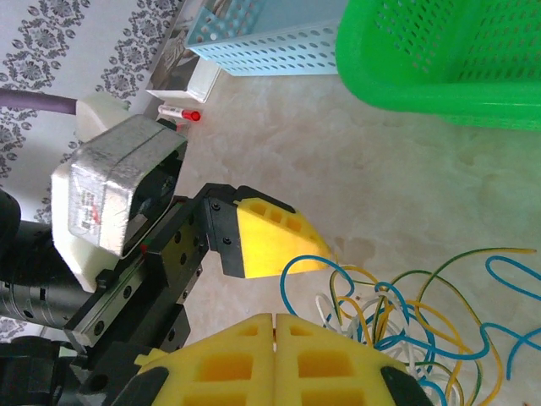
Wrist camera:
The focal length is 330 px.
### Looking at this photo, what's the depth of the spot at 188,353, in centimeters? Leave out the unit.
6.9

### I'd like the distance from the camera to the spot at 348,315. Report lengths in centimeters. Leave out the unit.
25.6

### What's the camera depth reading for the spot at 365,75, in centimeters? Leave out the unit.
20.2

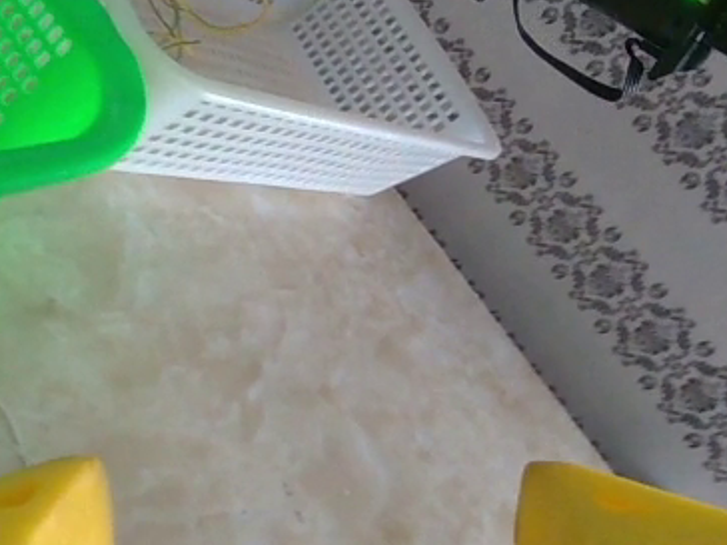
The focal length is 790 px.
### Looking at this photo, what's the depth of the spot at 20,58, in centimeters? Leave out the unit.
33.0

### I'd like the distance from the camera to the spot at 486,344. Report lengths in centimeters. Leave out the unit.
62.6

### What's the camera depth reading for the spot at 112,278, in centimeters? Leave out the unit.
38.2

